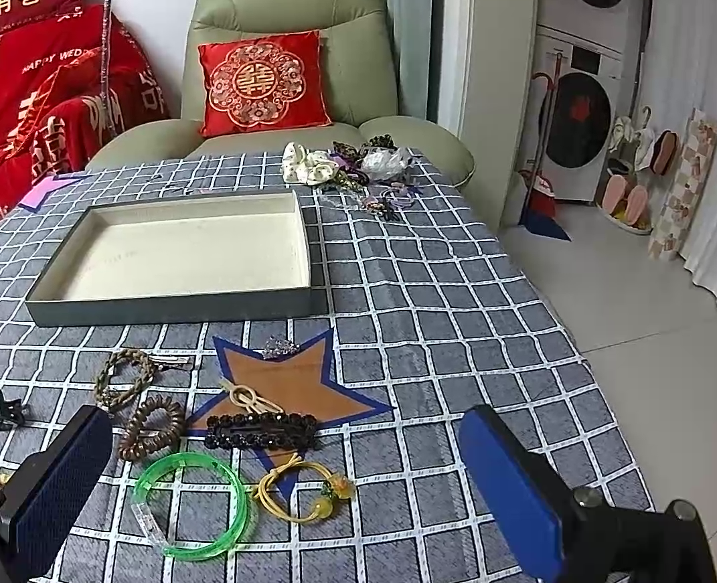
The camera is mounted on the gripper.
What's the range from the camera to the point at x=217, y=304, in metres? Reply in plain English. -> From the viewpoint of this photo, the point at x=217, y=304 is 0.35 meters away.
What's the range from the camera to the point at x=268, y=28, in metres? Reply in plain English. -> From the viewpoint of this photo, the point at x=268, y=28 is 1.23 meters away.
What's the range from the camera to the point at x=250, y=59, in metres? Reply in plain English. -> From the viewpoint of this photo, the point at x=250, y=59 is 1.13 meters away.
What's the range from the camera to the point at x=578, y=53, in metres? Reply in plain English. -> From the viewpoint of this photo, the point at x=578, y=53 is 1.46 meters away.
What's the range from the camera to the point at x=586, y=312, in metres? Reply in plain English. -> From the viewpoint of this photo, the point at x=586, y=312 is 1.35 meters away.
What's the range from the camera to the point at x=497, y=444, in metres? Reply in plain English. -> From the viewpoint of this photo, the point at x=497, y=444 is 0.09 meters away.
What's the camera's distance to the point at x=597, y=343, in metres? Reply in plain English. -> Along the camera's viewing axis, the point at x=597, y=343 is 1.23 meters out.
